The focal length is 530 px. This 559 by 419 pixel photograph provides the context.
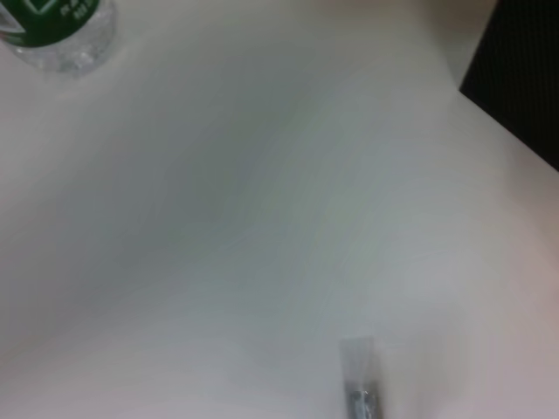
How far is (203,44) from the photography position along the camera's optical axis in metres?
0.280

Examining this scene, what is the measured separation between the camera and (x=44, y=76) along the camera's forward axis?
28.2cm

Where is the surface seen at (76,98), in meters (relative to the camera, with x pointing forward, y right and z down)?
(0.276, -0.108, -0.058)

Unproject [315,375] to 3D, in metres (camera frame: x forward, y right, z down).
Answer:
(0.226, 0.013, 0.070)

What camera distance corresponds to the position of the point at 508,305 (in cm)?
22.9

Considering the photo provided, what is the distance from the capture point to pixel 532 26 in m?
0.195

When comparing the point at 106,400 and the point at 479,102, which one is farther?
the point at 479,102

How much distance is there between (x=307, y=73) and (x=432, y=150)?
0.074m

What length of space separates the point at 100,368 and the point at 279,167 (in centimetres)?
12.2

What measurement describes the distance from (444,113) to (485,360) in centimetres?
11.5

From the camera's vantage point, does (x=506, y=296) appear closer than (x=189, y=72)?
Yes

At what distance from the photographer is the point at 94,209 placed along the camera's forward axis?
256 mm

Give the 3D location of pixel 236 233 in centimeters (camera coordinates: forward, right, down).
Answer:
(24.8, -2.3, 1.1)

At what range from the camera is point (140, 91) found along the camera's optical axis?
0.901ft

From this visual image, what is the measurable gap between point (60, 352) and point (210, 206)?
3.63 inches

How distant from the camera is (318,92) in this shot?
0.875 feet

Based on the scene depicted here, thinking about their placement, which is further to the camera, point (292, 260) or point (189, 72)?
point (189, 72)

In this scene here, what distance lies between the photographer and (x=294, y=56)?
274 mm

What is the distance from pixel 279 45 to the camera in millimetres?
277

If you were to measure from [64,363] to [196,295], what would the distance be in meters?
0.064

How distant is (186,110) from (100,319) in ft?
0.358
